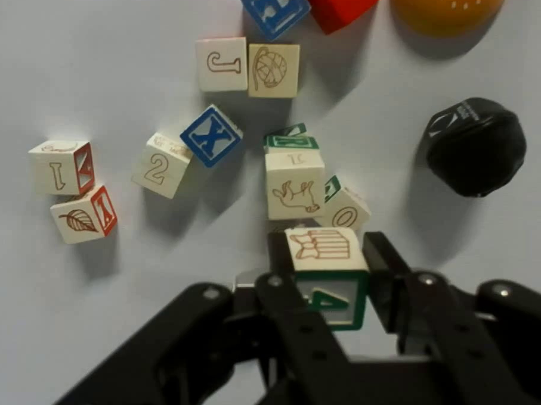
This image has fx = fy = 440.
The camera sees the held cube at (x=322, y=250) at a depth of 165 mm.
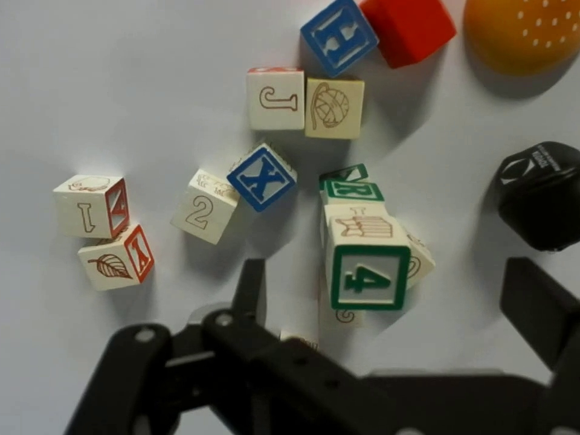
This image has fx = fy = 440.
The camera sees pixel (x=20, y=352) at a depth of 346 mm.
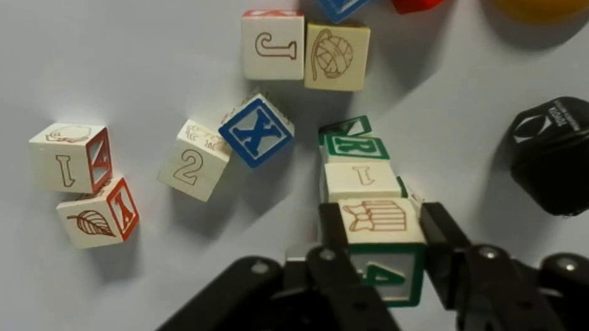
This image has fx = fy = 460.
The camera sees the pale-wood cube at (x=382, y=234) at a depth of 160 mm.
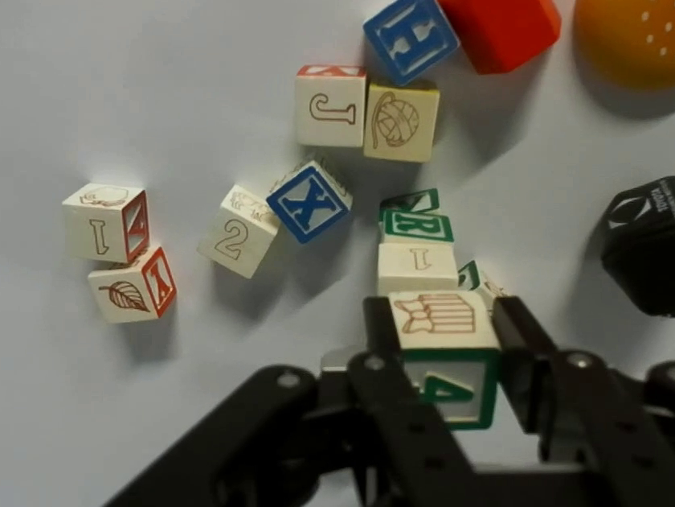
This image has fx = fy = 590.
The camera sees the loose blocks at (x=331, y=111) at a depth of 253 mm.
